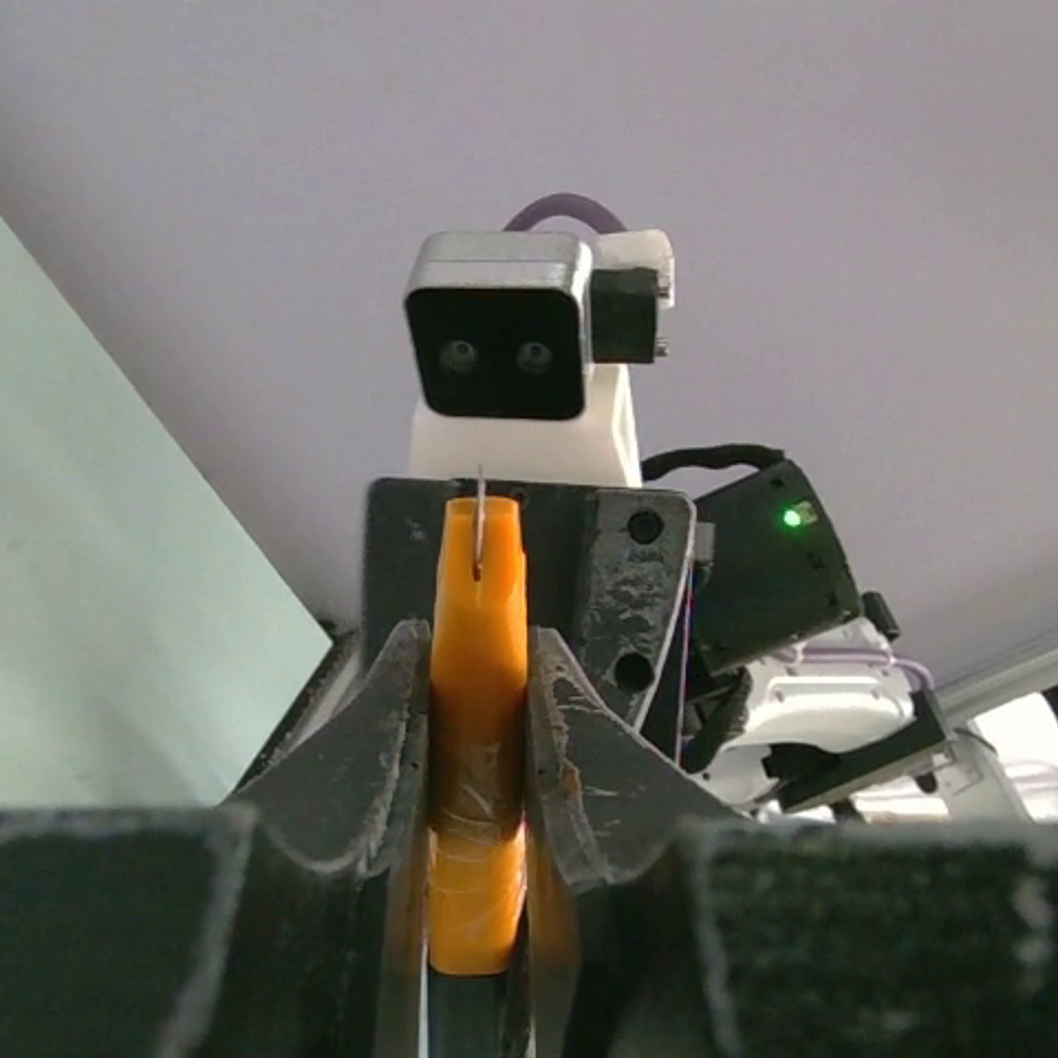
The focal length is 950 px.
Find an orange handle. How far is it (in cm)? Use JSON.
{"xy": [481, 649], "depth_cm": 11.1}
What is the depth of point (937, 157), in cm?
63.6
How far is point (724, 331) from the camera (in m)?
0.706
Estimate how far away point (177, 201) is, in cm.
73.7
